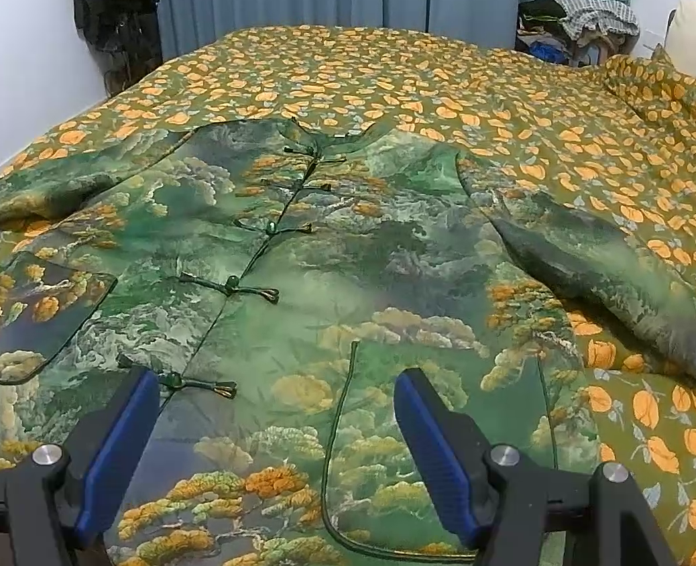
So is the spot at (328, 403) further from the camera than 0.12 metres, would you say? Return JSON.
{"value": true}

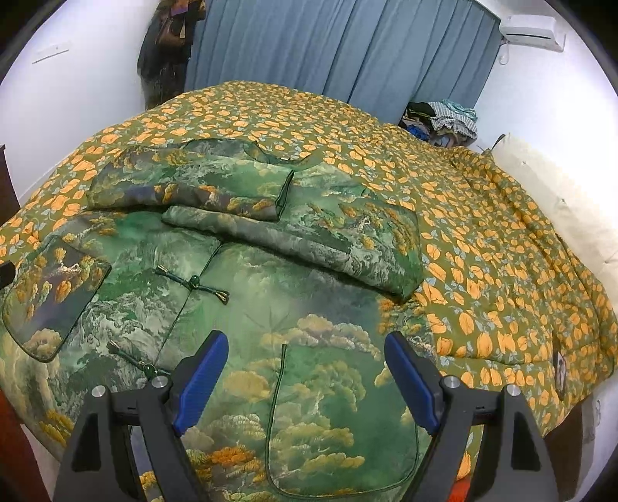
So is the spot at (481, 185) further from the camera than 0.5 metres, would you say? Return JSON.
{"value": true}

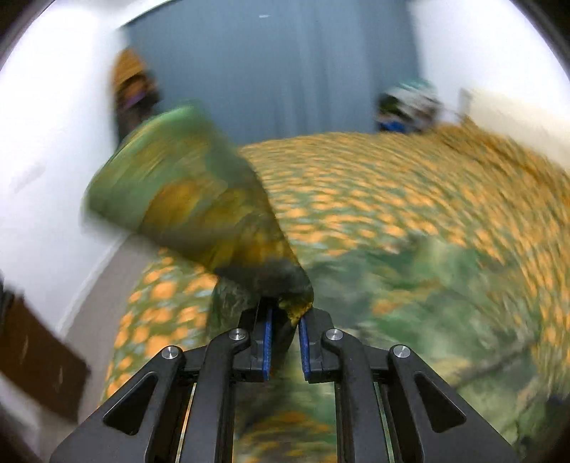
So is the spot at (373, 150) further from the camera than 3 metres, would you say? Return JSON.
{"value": false}

